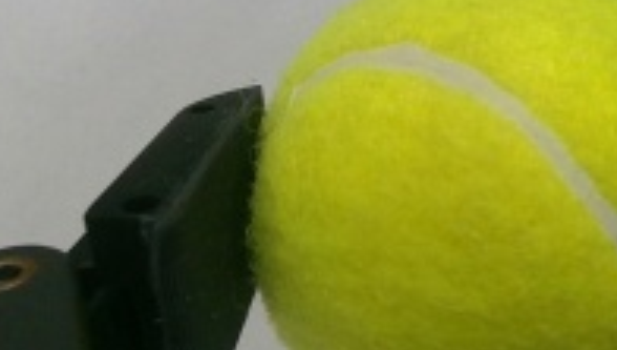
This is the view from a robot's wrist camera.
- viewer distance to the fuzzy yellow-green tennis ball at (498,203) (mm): 73
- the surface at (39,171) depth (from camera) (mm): 219
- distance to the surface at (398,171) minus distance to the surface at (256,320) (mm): -114
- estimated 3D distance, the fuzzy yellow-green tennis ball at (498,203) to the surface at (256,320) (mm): 129
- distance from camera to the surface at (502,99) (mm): 74
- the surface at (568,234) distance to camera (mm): 72
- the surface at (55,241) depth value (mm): 208
